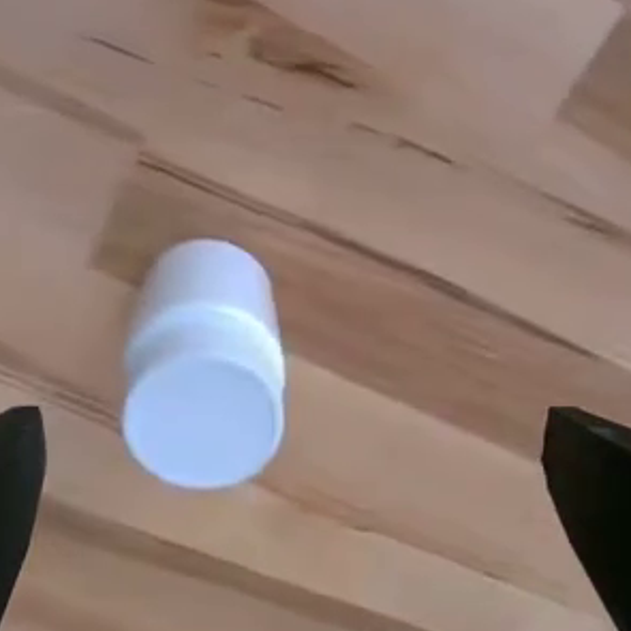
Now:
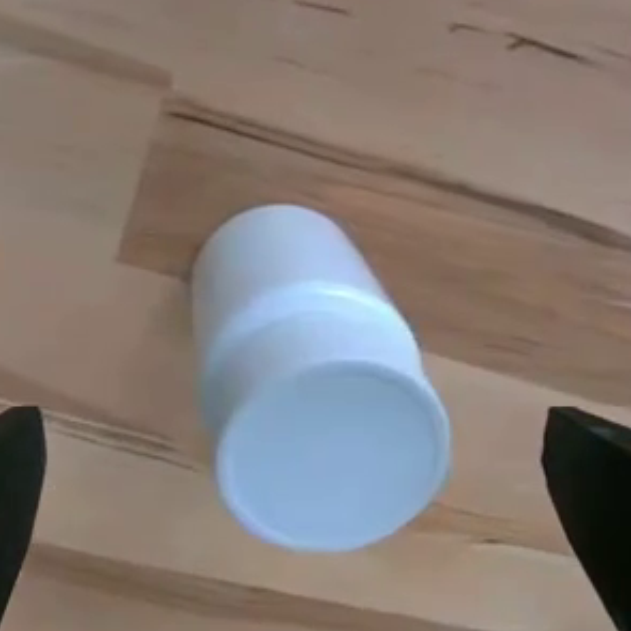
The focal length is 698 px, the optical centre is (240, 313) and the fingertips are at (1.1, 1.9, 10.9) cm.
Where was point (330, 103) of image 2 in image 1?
[261, 170]
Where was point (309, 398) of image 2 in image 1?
[189, 381]
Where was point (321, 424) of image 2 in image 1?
[193, 398]
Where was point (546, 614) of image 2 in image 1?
[405, 597]
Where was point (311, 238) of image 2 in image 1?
[226, 269]
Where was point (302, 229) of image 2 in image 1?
[223, 262]
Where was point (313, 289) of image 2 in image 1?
[209, 307]
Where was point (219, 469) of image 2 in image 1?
[124, 424]
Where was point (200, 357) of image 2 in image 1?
[127, 344]
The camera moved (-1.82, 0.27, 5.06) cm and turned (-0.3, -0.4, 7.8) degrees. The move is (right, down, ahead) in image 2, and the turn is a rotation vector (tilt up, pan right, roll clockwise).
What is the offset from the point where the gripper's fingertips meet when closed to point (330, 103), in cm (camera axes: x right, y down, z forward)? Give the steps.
In image 1: (261, 170)
Lens distortion: small
Without the rotation = (261, 170) rotated by (0.3, 0.4, -7.8) degrees = (246, 164)
Disparity in x = 246 - 330 = -84 px
Pixels from centre = 246 - 240 = 6 px
Depth = (focal length · move right - pixels from centre · move ahead) / disparity = (698 · (-1.82) - 6 · 5.06) / (-84) = (-1270.36 - 30.36) / (-84) = -1300.72 / (-84) = 15.5 cm
Right of the camera = (x - centre x) · depth / focal length = (330 - 240) · 15.5 / 698 = 2.0 cm
Down from the camera = (y - centre y) · depth / focal length = (103 - 313) · 15.5 / 698 = -4.7 cm
From the fingertips = (right, down, depth) - fingertips = (2.0, -4.7, 15.5) - (1.1, 1.9, 10.9) = (0.9, -6.6, 4.6) cm
Would closing now pinch that exact spot? no
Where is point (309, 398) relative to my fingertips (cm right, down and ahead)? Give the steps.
In image 1: (189, 381)
Lens distortion: small
Without the rotation = (189, 381) rotated by (0.3, 0.4, -7.8) degrees = (203, 383)
Disparity in x = 203 - 309 = -106 px
Pixels from centre = 203 - 240 = -37 px
Depth = (focal length · move right - pixels from centre · move ahead) / disparity = (698 · (-1.82) - (-37) · 5.06) / (-106) = (-1270.36 - (-187.22)) / (-106) = -1083.14 / (-106) = 10.2 cm
Right of the camera = (x - centre x) · depth / focal length = (309 - 240) · 10.2 / 698 = 1.0 cm
Down from the camera = (y - centre y) · depth / focal length = (398 - 313) · 10.2 / 698 = 1.2 cm
From the fingertips = (right, down, depth) - fingertips = (1.0, 1.2, 10.2) - (1.1, 1.9, 10.9) = (-0.1, -0.7, -0.7) cm
Would closing now pinch that exact spot? yes
